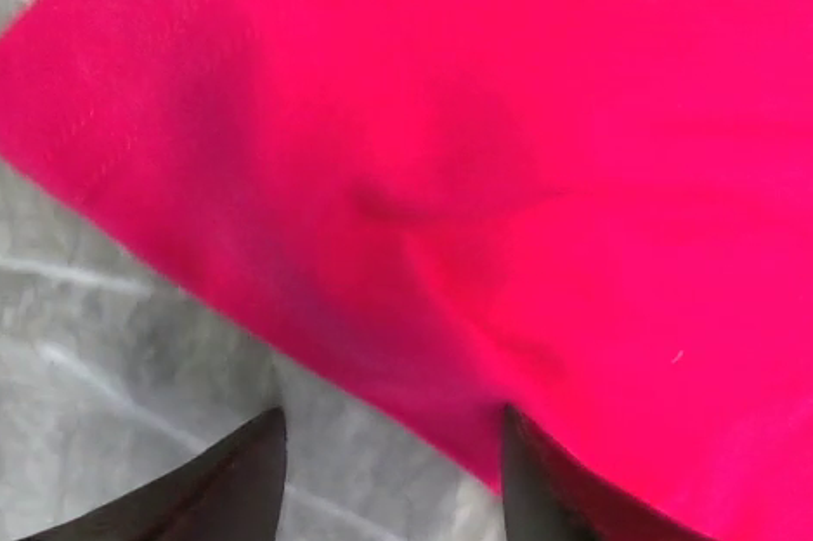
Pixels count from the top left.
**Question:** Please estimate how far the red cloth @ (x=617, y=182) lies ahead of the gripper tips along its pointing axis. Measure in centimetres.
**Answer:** In the pointing direction, the distance still to close between the jaws and the red cloth @ (x=617, y=182) is 2.6 centimeters.

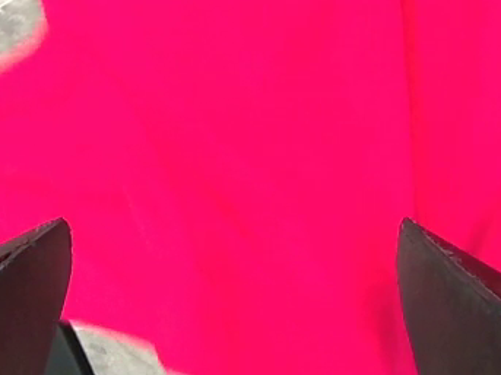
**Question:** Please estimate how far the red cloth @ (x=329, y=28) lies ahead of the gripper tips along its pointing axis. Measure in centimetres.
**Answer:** In the pointing direction, the distance still to close between the jaws and the red cloth @ (x=329, y=28) is 12.5 centimeters.

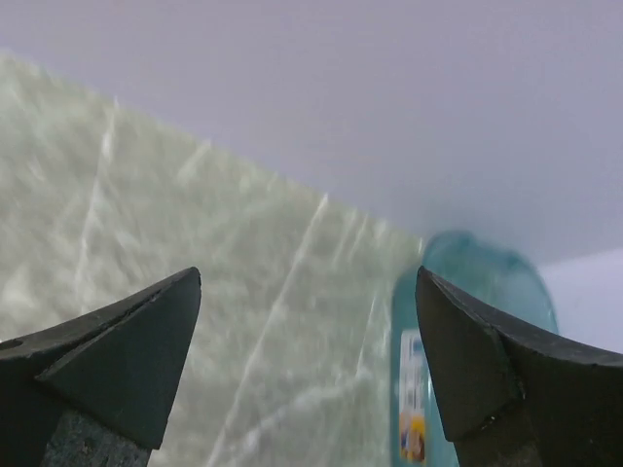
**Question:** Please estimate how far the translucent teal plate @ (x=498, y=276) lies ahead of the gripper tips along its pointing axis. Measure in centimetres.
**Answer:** In the pointing direction, the distance still to close between the jaws and the translucent teal plate @ (x=498, y=276) is 19.9 centimeters.

